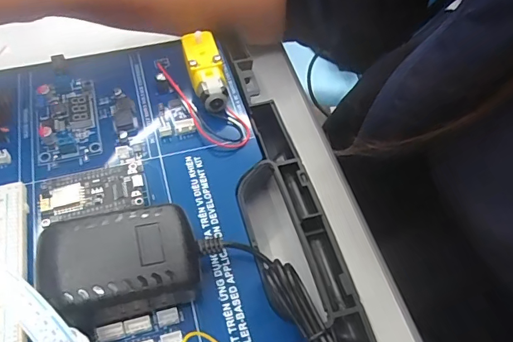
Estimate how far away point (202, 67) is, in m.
0.294
